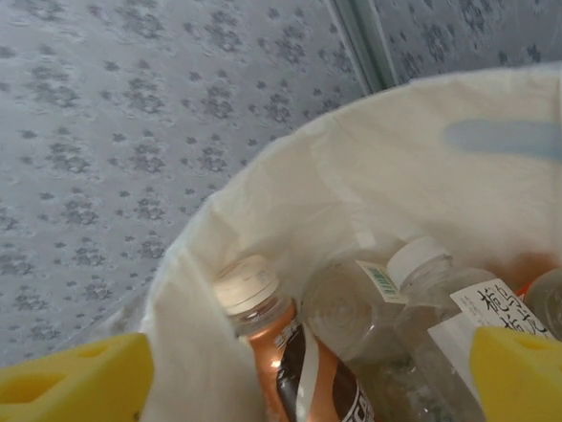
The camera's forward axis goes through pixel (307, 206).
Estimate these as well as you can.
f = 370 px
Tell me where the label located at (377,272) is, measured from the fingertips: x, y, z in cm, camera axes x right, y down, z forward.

4.6, 0.9, 15.7

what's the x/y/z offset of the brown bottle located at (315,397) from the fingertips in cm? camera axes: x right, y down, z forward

0.3, 6.2, 9.5

